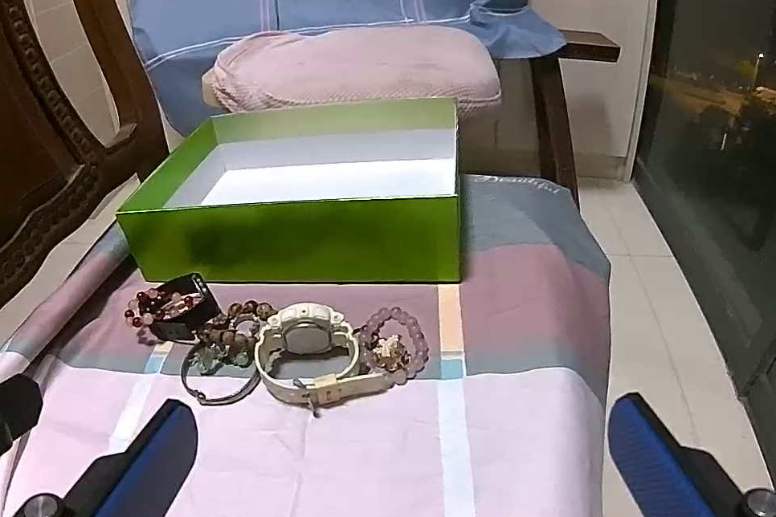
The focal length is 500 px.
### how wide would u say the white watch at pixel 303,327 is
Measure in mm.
62 mm

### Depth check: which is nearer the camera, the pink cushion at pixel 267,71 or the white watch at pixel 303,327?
The white watch

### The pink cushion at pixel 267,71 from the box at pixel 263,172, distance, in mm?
165 mm

